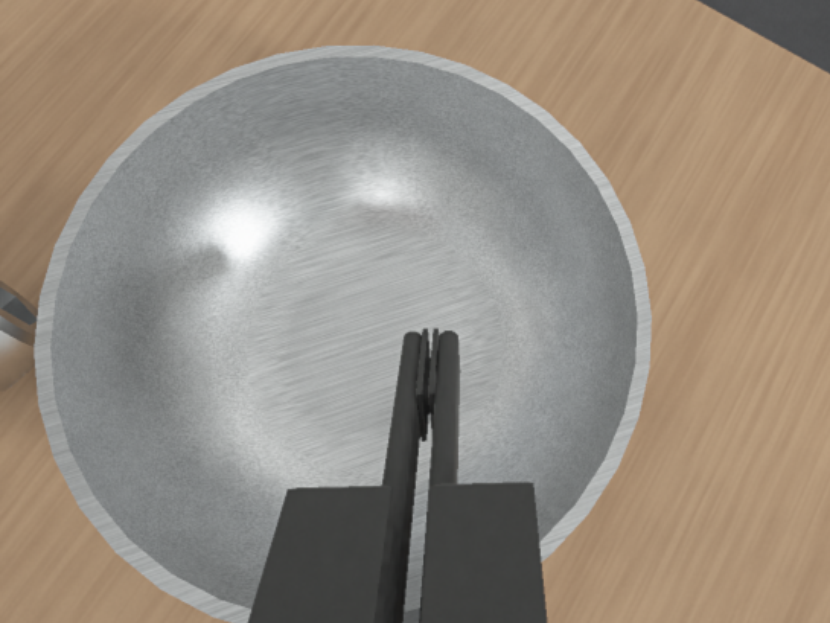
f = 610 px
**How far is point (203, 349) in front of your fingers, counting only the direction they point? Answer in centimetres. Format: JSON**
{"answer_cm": 2.6}

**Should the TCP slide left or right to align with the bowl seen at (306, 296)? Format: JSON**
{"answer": "left"}

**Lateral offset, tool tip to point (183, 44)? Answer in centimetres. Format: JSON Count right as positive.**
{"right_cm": -8.0}

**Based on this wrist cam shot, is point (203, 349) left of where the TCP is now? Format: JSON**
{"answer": true}

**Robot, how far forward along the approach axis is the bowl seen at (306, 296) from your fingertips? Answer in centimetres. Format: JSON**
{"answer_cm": 4.4}

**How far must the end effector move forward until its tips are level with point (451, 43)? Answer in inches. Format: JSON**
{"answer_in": 4.4}

